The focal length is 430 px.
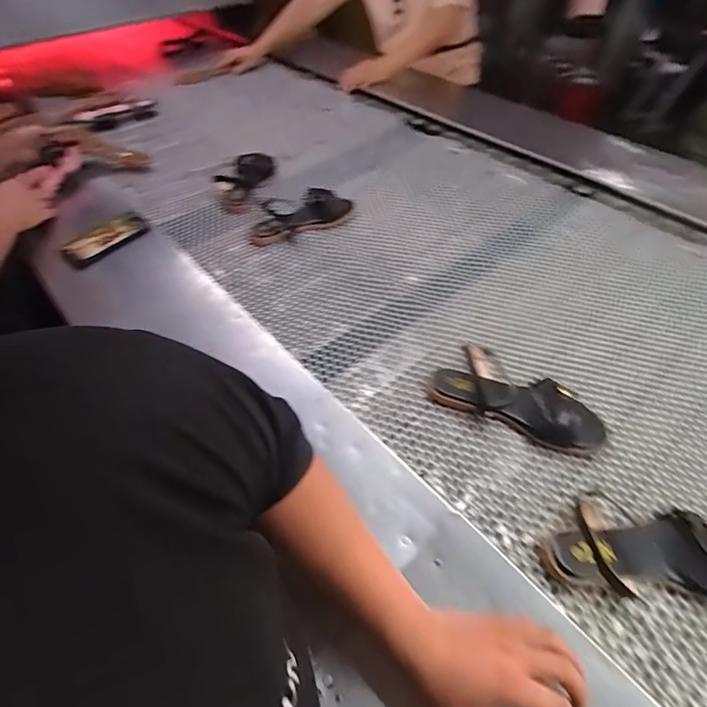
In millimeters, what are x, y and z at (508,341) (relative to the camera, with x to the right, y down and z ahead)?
(264, -22, 734)

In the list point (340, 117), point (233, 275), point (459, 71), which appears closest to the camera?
point (233, 275)

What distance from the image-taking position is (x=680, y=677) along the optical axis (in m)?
0.439

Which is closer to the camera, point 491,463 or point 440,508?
point 440,508

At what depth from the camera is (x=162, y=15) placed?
1617 mm

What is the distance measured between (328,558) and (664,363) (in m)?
0.630

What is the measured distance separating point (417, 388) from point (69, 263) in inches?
29.28

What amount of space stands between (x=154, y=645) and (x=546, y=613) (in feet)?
1.202

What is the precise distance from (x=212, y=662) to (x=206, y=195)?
103.1cm

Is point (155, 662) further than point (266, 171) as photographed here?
No

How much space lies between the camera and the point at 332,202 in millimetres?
993

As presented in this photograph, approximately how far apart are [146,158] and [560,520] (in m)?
1.206

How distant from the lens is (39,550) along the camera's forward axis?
22.2 cm

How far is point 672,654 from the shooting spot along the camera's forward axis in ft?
1.477

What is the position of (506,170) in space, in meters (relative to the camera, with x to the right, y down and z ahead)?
(0.388, -0.465, 1.088)

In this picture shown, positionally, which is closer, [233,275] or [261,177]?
[233,275]

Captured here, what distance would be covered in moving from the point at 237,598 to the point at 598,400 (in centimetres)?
59.5

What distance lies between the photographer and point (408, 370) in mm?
687

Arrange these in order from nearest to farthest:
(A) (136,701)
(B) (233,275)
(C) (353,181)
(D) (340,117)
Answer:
(A) (136,701) → (B) (233,275) → (C) (353,181) → (D) (340,117)

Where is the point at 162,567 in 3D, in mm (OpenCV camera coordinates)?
(-112, 126, 249)

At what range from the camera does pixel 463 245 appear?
88.9 cm

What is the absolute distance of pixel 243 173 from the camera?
1.054m

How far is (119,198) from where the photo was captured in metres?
1.135
